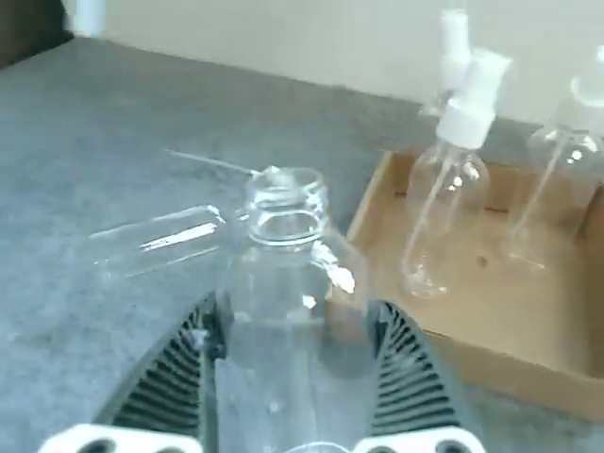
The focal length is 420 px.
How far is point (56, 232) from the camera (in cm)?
33.6
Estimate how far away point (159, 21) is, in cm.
56.9
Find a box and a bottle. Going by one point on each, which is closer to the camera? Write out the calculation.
Box: at (521, 334), depth: about 24.8 cm
Bottle: at (447, 188), depth: about 22.1 cm
Depths: 22.1 < 24.8
Closer to the camera: bottle
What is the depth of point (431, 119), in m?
0.269
